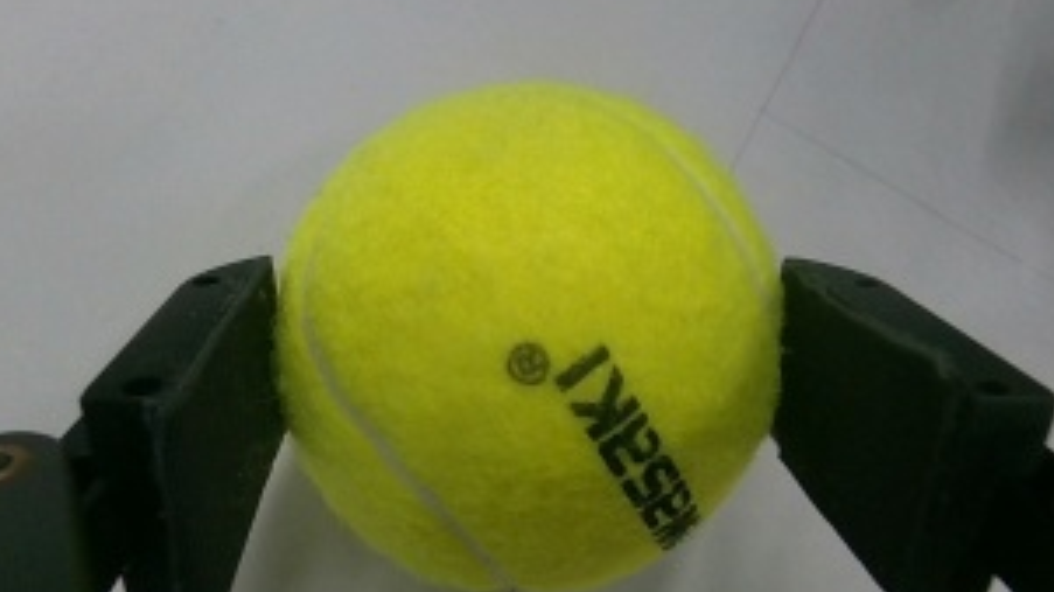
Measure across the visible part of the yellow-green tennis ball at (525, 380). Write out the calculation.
Real size ≈ 5.2 cm
Edge pixels: (516, 585), (540, 85)
Apparent size = √((540 − 516)² + (585 − 85)²) = 501 px
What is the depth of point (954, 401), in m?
0.072
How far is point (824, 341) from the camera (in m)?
0.090
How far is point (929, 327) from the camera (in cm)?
8.1
